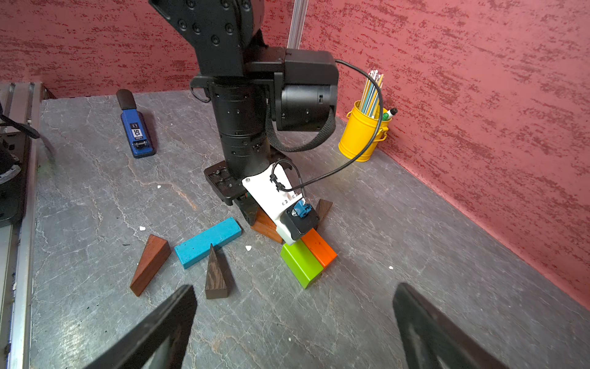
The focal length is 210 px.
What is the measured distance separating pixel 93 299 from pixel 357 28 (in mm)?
772

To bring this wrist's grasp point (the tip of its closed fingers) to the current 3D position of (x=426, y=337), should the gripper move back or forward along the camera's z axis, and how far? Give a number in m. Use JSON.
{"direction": "back", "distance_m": 0.021}

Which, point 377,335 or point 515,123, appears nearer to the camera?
point 377,335

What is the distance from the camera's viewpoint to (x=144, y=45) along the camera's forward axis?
1.844 ft

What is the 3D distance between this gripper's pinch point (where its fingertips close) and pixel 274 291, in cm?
21.5

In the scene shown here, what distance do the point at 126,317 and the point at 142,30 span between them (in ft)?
2.058

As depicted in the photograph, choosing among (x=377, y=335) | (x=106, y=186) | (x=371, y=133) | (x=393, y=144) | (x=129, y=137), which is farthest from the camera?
(x=393, y=144)

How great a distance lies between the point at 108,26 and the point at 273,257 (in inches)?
25.39

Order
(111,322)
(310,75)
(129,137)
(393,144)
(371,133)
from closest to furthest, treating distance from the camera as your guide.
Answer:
(310,75)
(111,322)
(129,137)
(371,133)
(393,144)

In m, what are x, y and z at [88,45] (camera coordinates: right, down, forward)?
(-0.493, -0.304, 0.500)

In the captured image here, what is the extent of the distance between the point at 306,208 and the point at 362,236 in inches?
8.54

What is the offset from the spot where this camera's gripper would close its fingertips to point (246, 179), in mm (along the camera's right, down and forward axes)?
(-55, -52, 154)

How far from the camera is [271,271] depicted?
306mm

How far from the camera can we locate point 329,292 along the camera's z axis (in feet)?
0.992

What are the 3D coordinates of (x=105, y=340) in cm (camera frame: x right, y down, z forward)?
(-19.7, 15.8, 22.0)

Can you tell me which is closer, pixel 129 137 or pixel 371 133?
pixel 129 137

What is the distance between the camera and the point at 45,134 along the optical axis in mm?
389

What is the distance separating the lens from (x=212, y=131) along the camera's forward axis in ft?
1.650

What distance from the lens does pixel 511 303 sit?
35.4cm

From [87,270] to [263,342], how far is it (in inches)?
9.20

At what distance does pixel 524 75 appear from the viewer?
377 millimetres

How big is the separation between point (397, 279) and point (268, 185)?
268 millimetres

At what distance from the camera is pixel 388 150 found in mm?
626

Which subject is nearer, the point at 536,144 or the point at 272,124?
the point at 272,124

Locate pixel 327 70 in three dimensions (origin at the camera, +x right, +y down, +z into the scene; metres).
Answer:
(0.033, -0.094, 0.191)

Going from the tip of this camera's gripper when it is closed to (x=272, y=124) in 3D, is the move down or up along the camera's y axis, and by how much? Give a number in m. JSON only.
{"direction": "up", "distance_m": 0.108}

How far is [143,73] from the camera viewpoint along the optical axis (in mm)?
598
